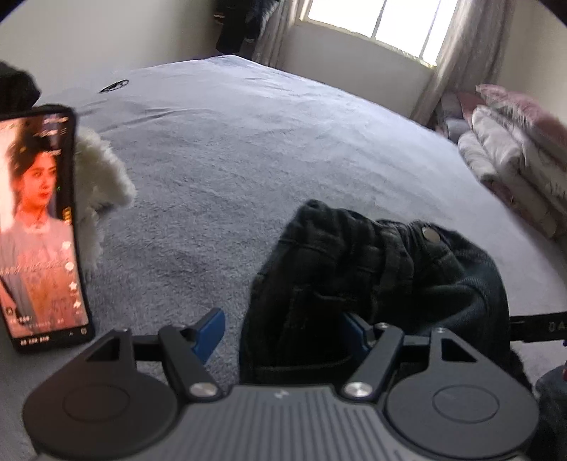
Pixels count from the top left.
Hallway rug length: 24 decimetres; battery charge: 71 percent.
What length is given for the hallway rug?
24 decimetres
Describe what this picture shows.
A black gripper with blue parts reaches towards a bundled dark garment on a bed with a grey cover, with a spiral-bound item showing a person's picture at the left and a bright window in the background.
Does the camera see the grey bed cover at x=230, y=160 from a shorter distance than the spot at pixel x=349, y=90? Reply YES or NO.
YES
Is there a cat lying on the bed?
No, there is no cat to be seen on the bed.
